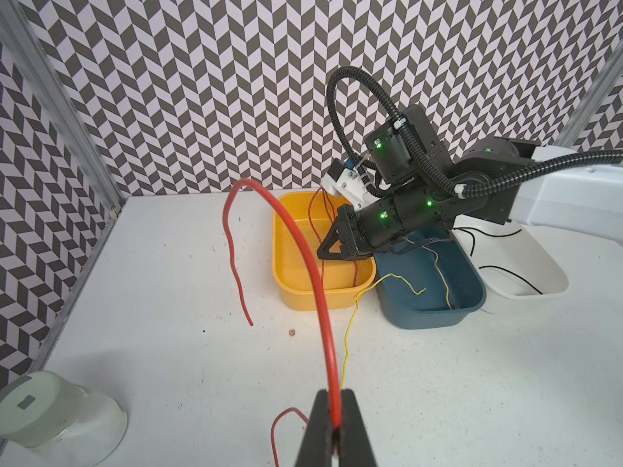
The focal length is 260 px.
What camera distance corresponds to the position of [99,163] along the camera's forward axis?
60.6 cm

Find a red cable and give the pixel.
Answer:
[320, 309]

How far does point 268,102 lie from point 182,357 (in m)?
0.49

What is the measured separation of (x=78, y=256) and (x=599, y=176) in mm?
778

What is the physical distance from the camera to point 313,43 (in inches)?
21.13

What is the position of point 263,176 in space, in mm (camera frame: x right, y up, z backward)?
(-119, 132, -693)

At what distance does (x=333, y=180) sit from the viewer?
1.357 ft

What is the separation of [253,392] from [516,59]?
83.4cm

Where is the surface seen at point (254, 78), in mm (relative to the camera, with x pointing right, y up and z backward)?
(-111, 291, -562)

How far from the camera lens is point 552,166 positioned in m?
0.21

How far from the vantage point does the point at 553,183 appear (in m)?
0.21

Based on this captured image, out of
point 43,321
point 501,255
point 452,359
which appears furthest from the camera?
point 501,255

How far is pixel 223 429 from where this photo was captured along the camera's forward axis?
31.3 cm

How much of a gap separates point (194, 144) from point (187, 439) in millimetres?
537

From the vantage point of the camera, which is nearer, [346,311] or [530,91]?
[346,311]

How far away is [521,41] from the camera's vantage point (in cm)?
57.7

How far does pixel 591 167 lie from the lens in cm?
20.4

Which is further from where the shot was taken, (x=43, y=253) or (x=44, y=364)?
(x=43, y=253)
